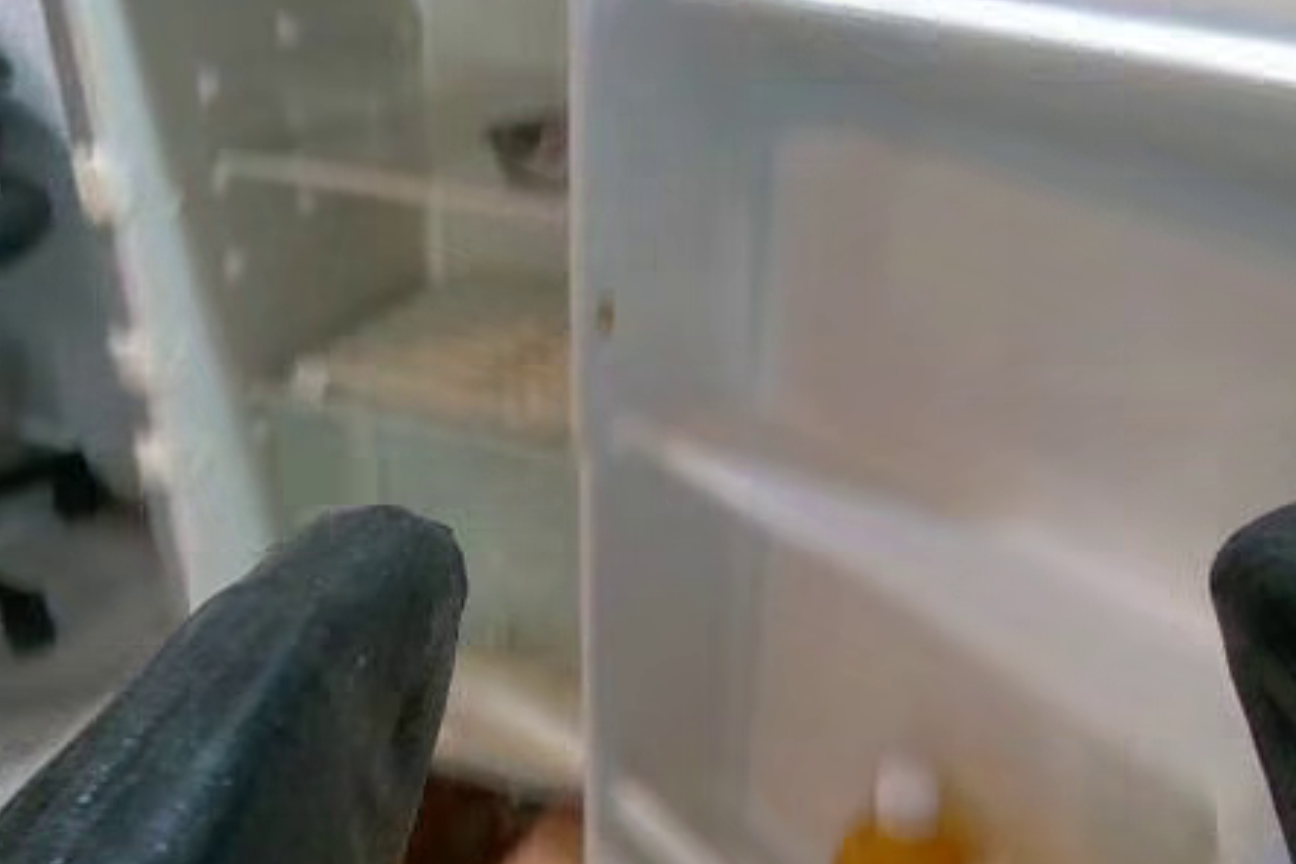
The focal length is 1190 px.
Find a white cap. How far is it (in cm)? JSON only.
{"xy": [909, 798], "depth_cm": 53.3}
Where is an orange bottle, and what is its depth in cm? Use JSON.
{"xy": [903, 856], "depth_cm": 53.0}
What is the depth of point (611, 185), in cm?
49.0
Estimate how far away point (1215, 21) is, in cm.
30.4
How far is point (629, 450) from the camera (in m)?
0.548
